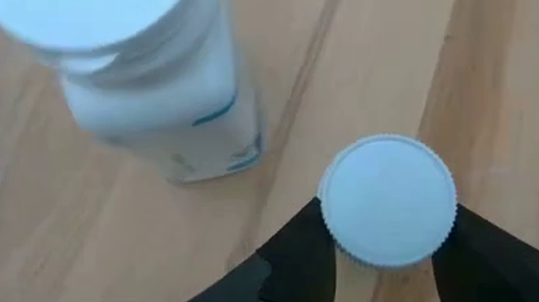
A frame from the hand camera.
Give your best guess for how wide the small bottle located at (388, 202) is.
2.6 cm

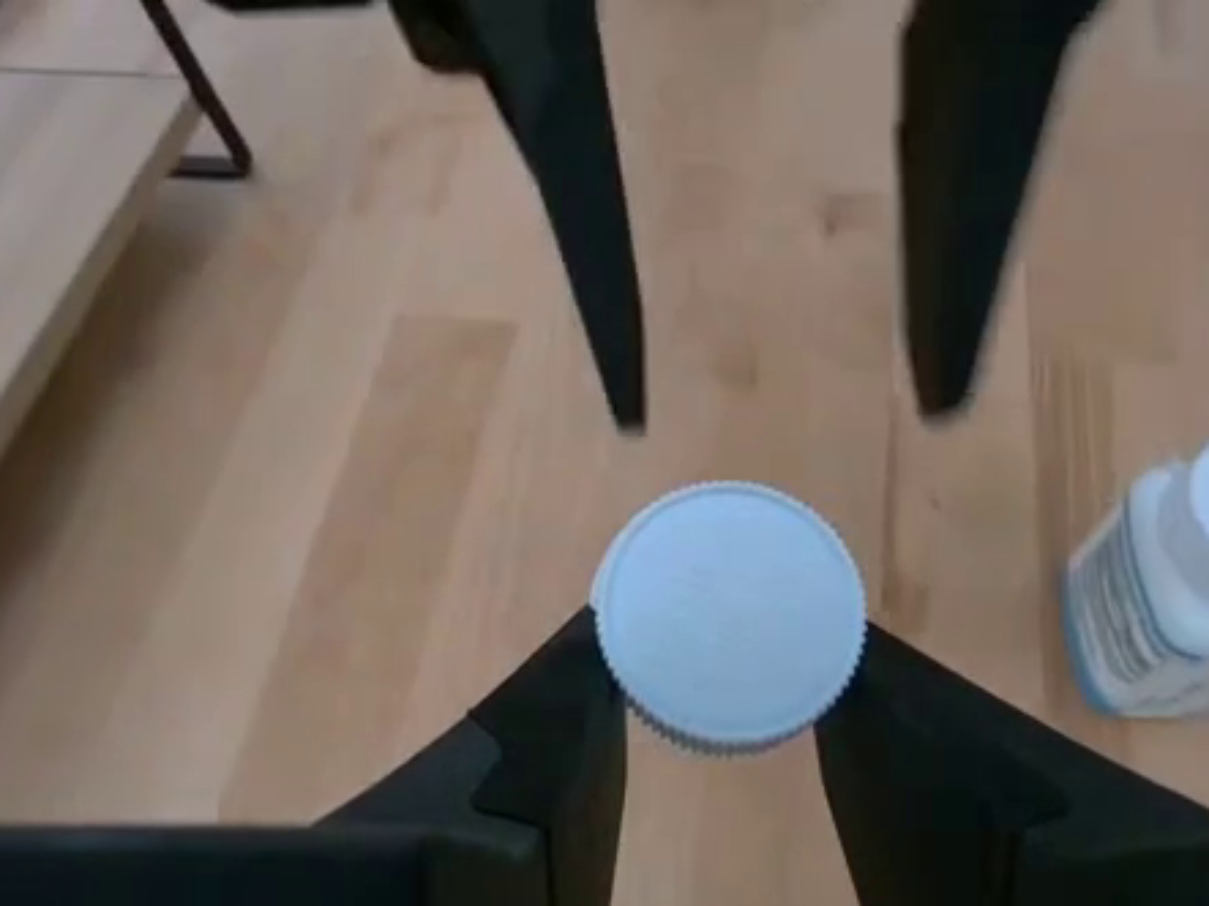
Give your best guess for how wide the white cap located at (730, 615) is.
2.5 cm

